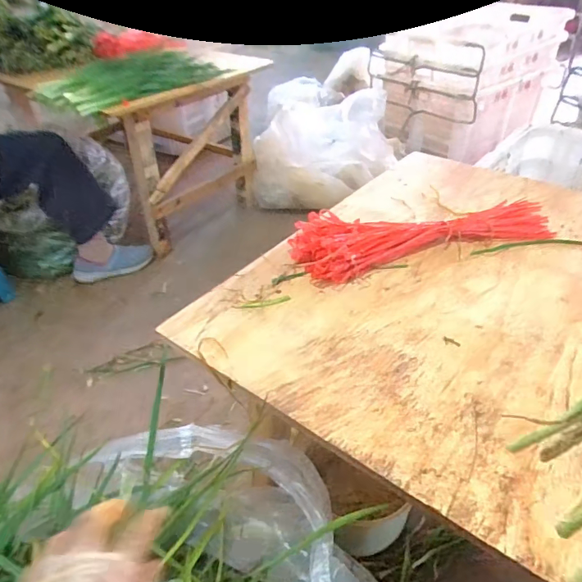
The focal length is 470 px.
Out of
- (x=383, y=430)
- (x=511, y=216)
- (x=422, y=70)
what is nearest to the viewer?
(x=383, y=430)

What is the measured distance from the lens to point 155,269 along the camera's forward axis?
57.45 inches

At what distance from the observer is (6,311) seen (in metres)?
1.44

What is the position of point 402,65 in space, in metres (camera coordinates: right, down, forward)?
(0.409, -0.825, 1.712)

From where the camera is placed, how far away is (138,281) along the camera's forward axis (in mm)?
1430

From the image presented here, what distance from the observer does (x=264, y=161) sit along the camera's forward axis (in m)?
1.62

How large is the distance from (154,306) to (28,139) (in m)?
0.55

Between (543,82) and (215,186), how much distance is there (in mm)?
1363

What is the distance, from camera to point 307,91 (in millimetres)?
2147

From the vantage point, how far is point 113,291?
1.40 m

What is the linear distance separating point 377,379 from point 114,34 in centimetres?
155.6

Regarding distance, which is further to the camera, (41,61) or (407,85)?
(407,85)

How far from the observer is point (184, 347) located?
48.3 cm

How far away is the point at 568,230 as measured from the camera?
63.8 centimetres

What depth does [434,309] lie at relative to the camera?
0.52 metres

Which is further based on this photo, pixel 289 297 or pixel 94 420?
pixel 94 420

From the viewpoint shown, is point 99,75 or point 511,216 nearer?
point 511,216

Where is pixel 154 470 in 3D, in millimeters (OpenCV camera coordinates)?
(-143, 188, 492)

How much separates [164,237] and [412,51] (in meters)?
1.09

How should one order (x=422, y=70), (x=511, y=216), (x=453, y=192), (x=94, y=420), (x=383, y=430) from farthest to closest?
(x=422, y=70)
(x=94, y=420)
(x=453, y=192)
(x=511, y=216)
(x=383, y=430)

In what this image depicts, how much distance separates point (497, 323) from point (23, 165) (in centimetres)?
124.9

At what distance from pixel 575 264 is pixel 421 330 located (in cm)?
24.1

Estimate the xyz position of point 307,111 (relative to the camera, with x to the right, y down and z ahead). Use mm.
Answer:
(54, -580, 1512)
